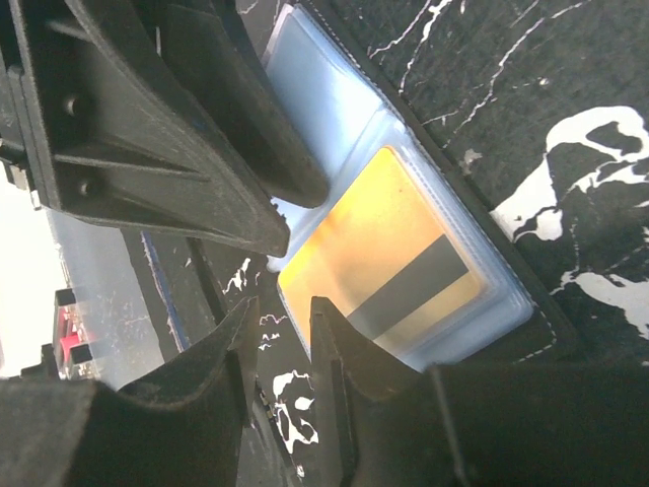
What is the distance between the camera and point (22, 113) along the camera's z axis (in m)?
0.127

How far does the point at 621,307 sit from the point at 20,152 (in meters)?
0.179

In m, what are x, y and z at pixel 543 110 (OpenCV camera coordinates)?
(0.055, -0.034, 0.115)

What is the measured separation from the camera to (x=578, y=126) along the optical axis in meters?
0.110

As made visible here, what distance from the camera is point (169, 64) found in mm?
158

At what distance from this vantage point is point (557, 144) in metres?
0.114

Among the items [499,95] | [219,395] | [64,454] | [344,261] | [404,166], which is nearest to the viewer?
[64,454]

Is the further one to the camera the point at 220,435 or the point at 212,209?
the point at 212,209

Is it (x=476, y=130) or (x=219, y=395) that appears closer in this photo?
(x=219, y=395)

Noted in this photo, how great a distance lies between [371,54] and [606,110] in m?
0.077

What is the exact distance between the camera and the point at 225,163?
5.24 inches

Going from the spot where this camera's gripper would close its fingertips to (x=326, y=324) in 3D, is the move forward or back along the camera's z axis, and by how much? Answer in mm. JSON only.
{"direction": "back", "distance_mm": 37}

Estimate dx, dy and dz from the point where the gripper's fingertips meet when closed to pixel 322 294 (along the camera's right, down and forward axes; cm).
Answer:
(1.3, 0.0, 2.9)

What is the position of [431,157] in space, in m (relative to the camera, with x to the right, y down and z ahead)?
(0.033, -0.027, 0.141)

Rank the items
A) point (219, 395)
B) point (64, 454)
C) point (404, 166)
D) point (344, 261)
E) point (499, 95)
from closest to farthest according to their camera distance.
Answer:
point (64, 454) → point (219, 395) → point (499, 95) → point (404, 166) → point (344, 261)

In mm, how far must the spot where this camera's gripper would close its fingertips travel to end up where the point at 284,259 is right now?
50

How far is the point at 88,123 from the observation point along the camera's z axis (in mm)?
137

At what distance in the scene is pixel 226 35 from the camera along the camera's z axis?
0.494 ft

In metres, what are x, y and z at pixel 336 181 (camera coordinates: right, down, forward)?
(0.004, -0.024, 0.168)

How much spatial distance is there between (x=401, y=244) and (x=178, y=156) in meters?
0.078

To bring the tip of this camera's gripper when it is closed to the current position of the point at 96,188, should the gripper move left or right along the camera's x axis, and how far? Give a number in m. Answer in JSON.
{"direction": "left", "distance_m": 0.067}

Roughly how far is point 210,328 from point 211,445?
25.3cm

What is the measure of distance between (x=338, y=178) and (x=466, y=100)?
0.054 m

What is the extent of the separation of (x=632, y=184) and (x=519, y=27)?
1.88 inches

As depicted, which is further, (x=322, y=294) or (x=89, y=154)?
(x=322, y=294)

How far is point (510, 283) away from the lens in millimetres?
127

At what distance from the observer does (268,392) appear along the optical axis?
247 millimetres
